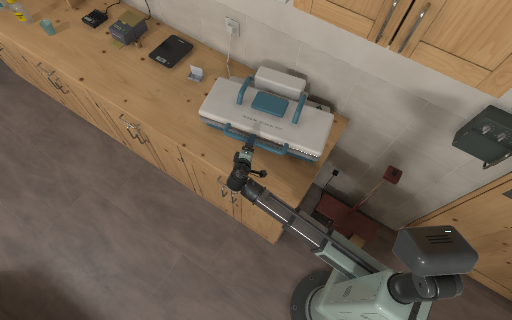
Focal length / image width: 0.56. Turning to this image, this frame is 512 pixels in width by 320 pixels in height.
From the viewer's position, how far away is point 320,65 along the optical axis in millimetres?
1371

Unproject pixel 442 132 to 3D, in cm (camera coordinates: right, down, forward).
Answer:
(81.1, -12.0, 127.3)

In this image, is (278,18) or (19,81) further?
(19,81)

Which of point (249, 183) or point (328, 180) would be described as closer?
point (249, 183)

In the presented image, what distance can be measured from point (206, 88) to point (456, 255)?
135.3 centimetres

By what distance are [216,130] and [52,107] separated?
1.925 m

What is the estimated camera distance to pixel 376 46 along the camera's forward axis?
114.2 centimetres

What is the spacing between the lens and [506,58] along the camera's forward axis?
67.8 centimetres

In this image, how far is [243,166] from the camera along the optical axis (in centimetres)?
111.1

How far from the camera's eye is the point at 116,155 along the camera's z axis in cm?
235.8

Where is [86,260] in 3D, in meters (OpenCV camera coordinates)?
(-1.153, 0.684, 1.992)

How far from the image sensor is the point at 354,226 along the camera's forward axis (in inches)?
74.71

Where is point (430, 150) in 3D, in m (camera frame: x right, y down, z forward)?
(0.827, -0.045, 1.388)

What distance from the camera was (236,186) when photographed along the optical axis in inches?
42.08

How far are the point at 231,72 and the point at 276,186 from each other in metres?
0.722

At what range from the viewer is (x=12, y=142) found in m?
2.374

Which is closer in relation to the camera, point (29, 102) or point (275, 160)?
point (275, 160)

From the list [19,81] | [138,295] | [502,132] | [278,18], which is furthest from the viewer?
[19,81]

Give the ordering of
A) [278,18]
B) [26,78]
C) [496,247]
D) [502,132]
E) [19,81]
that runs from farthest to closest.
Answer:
[19,81], [26,78], [496,247], [278,18], [502,132]

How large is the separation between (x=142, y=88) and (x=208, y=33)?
0.481m

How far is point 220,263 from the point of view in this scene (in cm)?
201.7

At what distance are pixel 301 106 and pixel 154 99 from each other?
2.551 feet

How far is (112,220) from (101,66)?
3.585 ft
